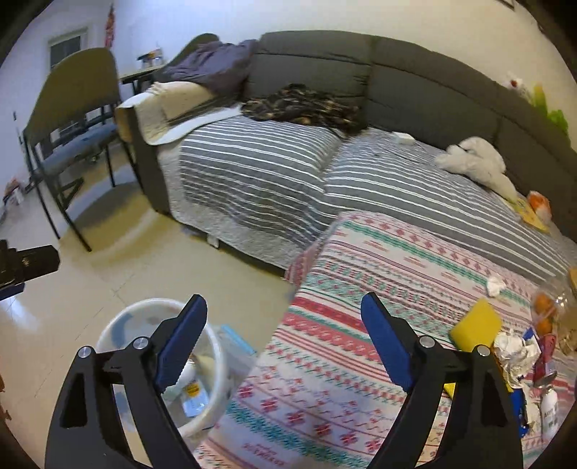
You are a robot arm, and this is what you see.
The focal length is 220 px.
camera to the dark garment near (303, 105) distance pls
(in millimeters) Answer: About 623 millimeters.
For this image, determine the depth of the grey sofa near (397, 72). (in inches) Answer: It's roughly 23.6 inches from the lens.
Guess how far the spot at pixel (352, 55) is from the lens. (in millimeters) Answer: The depth is 641 millimeters.
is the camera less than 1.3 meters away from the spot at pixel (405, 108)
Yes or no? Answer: yes
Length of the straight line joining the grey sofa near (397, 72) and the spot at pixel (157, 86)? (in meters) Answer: Approximately 0.887 meters.
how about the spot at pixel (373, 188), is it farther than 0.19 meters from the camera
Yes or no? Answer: yes
